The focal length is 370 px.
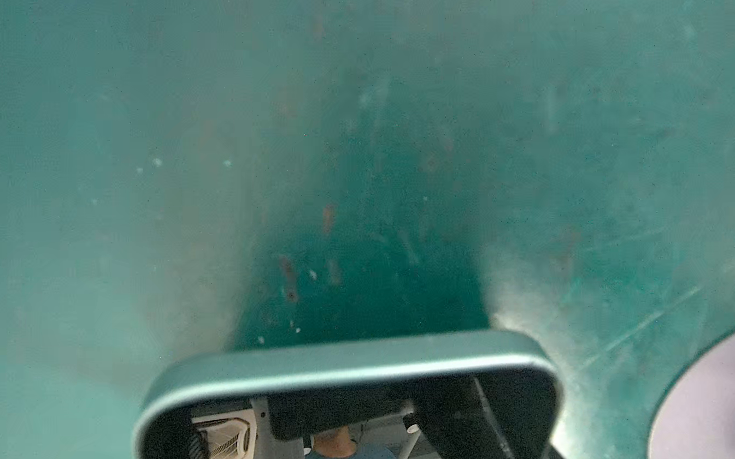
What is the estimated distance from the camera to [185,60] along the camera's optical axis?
0.072 meters

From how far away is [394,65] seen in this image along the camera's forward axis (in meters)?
0.072

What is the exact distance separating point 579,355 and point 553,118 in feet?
0.177

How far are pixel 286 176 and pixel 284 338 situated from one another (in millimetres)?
37

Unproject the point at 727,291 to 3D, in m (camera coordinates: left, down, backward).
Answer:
(-0.081, 0.013, -0.087)

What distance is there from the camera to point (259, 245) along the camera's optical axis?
0.083 metres

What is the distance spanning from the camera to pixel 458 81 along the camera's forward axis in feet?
0.241

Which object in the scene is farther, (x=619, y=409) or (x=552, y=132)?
(x=619, y=409)

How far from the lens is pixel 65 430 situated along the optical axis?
0.099 meters

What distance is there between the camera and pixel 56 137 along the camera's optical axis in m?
0.076

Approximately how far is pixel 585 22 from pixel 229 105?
2.78 inches

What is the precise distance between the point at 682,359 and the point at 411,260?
0.070 m

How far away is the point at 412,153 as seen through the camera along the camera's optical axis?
0.077 meters

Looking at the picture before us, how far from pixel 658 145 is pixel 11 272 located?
14.8 centimetres

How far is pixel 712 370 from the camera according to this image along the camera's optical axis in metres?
0.092

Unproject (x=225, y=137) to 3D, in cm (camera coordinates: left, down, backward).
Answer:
(3.0, -1.8, -7.6)

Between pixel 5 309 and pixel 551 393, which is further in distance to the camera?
pixel 5 309

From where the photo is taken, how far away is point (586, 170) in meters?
0.079

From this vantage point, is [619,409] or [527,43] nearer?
[527,43]

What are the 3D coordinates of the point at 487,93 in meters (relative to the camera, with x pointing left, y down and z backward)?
(-0.024, -0.026, -0.074)
